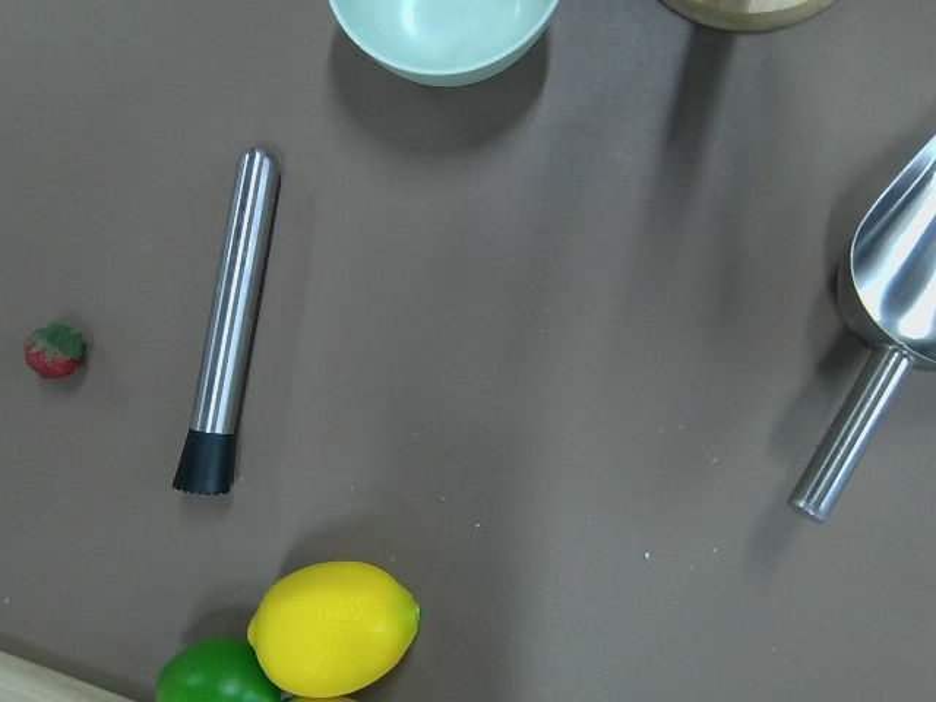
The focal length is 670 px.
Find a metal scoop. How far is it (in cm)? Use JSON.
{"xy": [894, 293], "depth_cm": 35.2}
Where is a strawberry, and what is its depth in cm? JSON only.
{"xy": [54, 353], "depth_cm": 39.9}
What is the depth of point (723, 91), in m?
0.394
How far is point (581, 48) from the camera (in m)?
0.405
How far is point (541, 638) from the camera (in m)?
0.385
